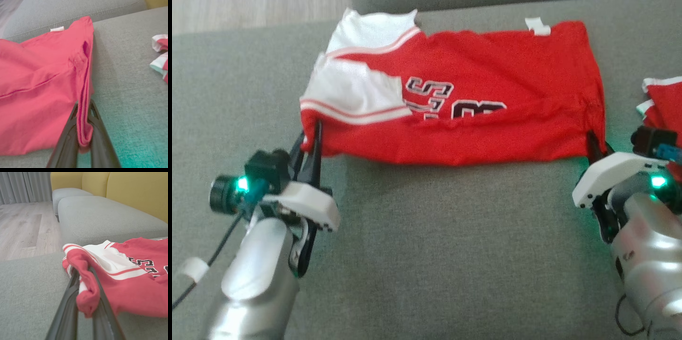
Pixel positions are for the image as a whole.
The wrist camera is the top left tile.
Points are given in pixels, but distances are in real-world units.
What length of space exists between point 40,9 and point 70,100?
0.451 meters

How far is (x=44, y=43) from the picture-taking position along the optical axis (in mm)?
213

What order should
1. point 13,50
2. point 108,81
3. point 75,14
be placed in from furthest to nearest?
1. point 75,14
2. point 13,50
3. point 108,81

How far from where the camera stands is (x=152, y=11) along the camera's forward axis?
25.5cm

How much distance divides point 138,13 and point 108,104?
0.256 meters

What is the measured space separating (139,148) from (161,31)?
181 mm

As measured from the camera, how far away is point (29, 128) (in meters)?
0.105

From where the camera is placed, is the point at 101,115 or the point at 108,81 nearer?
the point at 101,115

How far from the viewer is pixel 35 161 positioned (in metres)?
0.093

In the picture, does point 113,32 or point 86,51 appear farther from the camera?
point 113,32

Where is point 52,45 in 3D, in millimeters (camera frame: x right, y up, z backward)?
(-54, 65, -201)

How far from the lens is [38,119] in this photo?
0.353 feet

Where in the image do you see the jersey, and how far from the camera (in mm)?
[4,93], 132 mm

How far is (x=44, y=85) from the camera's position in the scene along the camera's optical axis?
129mm

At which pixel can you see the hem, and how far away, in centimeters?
(83, 126), 7.3 centimeters

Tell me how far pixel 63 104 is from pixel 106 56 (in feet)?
0.305

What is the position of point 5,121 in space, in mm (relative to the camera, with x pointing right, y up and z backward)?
(-79, -38, -111)

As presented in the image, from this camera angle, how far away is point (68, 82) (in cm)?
12.0

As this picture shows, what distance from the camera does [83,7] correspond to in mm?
391
